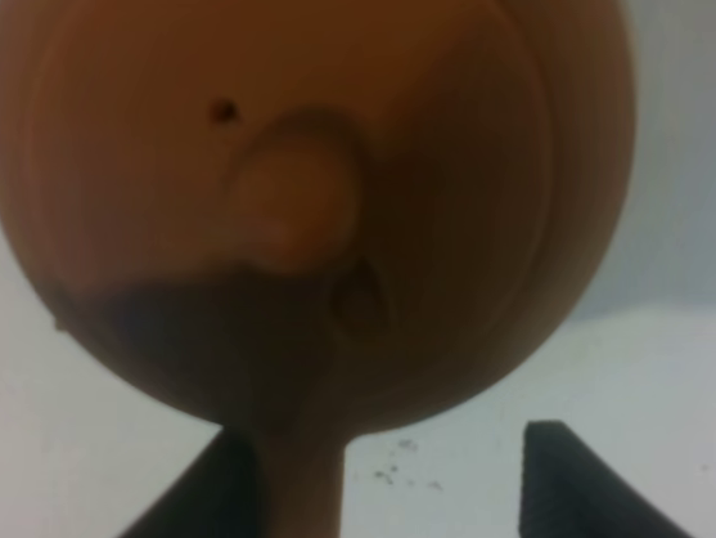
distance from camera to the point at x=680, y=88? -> 15.0 centimetres
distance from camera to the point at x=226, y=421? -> 12.3 centimetres
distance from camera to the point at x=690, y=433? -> 17.5 centimetres
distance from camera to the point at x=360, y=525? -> 18.4 centimetres
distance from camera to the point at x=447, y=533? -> 18.5 centimetres
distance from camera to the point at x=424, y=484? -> 18.0 centimetres
